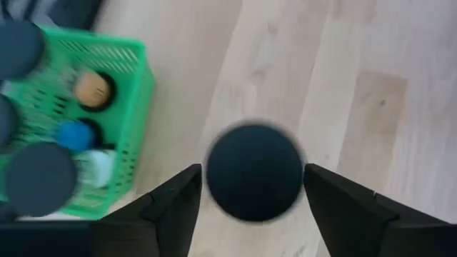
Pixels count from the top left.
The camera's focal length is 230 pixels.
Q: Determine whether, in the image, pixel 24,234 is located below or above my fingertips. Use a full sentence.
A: Pixel 24,234 appears below the fingertips in the image.
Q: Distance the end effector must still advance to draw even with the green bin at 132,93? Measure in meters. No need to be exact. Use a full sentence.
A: Ignoring sideways offset, the green bin at 132,93 is ahead of the fingertips along the gripper's pointing direction by 0.08 m.
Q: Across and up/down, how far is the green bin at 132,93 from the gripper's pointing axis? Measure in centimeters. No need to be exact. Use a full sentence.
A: The in-plane displacement from the gripper axis to the green bin at 132,93 amounts to 9 cm left and 2 cm up.
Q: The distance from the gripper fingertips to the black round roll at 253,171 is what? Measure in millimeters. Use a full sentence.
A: Measured at the fingertips, my distance to the black round roll at 253,171 is 12 mm.
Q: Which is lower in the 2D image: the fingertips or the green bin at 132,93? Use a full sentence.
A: In the 2D image, the fingertips appear lower than the green bin at 132,93.
